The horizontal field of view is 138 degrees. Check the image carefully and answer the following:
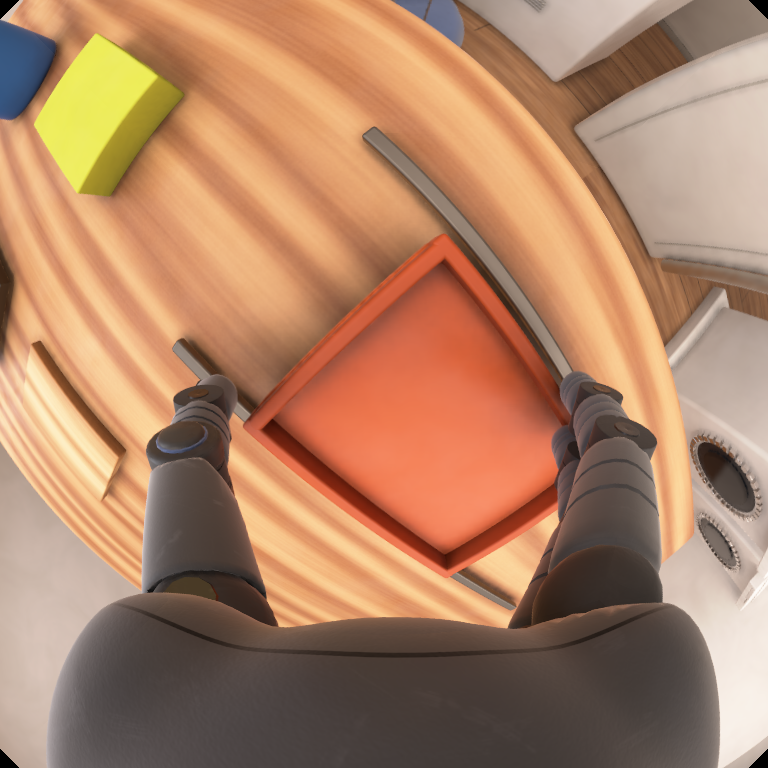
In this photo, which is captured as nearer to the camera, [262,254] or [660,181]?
[262,254]

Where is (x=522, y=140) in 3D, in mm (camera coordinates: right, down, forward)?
(82, -144, 138)

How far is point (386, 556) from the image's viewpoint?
0.254m

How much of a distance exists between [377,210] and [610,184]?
1.256 meters

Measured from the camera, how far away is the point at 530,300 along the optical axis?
0.174 m

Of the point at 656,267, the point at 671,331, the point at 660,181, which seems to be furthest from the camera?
the point at 671,331

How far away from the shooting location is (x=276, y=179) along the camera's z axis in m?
0.148

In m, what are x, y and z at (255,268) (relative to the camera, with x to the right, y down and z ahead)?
(-0.075, -0.067, 0.168)

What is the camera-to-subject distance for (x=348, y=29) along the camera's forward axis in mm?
108

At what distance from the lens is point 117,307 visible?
0.172m

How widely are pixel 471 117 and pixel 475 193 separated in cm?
5.0

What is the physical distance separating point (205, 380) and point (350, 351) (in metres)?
0.075

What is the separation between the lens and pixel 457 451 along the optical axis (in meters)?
0.180

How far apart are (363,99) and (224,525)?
0.207 metres

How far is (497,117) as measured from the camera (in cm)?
13.3

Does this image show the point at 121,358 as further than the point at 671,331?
No

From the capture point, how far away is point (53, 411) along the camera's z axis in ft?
0.621

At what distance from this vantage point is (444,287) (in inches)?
5.74

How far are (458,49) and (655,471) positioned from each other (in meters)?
0.386

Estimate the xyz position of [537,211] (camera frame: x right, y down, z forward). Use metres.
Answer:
(0.090, -0.102, 0.154)

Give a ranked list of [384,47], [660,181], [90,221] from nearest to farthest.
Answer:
1. [384,47]
2. [90,221]
3. [660,181]

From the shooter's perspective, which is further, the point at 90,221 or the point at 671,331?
the point at 671,331

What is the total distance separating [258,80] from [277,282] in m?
0.137
